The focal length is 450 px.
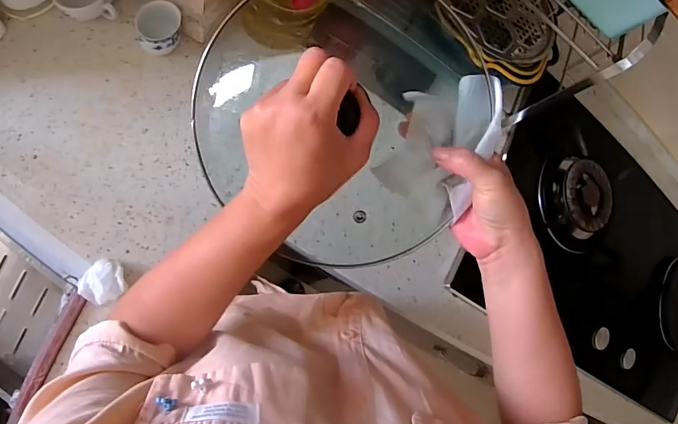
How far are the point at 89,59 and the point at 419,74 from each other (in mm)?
519

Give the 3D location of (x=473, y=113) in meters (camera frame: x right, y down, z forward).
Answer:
(0.106, -0.077, 0.336)

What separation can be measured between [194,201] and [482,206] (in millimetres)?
358

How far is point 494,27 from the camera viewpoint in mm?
559

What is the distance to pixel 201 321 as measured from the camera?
0.33 meters

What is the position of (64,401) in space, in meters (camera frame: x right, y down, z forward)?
(-0.164, 0.118, 0.216)

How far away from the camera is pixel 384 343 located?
0.38 meters

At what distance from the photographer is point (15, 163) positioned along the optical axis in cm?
46.9

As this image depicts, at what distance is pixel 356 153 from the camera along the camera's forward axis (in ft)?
1.01

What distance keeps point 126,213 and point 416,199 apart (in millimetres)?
362

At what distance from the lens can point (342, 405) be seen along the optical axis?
10.99 inches

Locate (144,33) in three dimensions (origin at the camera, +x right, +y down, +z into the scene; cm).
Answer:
(-24.7, -22.2, 49.3)

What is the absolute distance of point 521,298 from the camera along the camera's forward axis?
335 millimetres

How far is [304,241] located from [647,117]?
777 millimetres

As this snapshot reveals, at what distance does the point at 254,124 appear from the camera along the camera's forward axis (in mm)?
290

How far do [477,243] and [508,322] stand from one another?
0.240 feet

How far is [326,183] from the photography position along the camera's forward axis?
30.3 centimetres

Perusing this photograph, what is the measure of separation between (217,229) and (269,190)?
49mm
